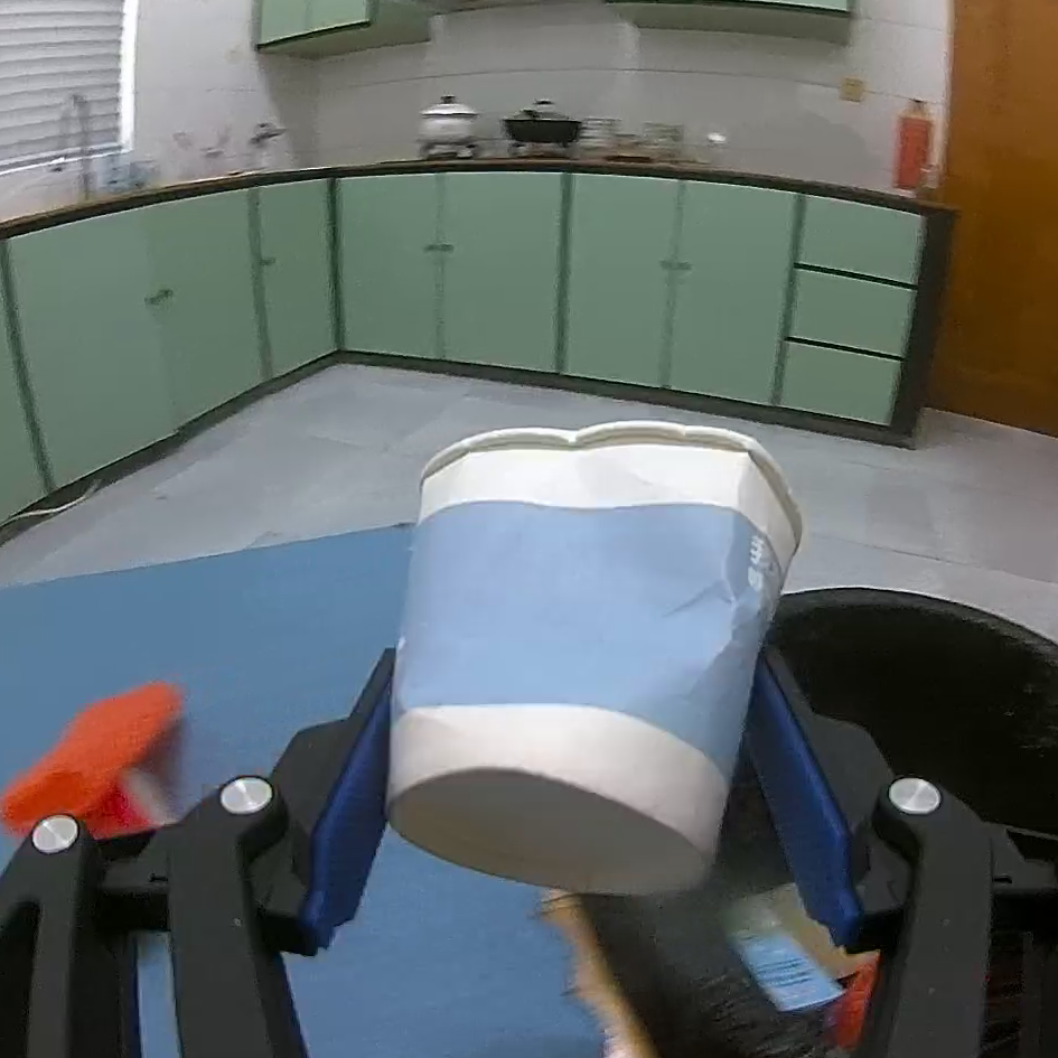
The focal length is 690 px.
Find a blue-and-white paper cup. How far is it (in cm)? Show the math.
Location: (592, 578)
Edge pixels: (403, 621), (751, 676)
Size in pixels = sqrt((751 - 403)^2 + (676 - 621)^2) = 352 px
True size ≈ 5.5 cm
Depth = focal length * true size / size in pixels = 690 * 5.5 / 352 = 10.8 cm
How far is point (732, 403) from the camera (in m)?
2.190
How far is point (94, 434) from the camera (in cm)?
154.9
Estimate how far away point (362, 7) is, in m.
2.054
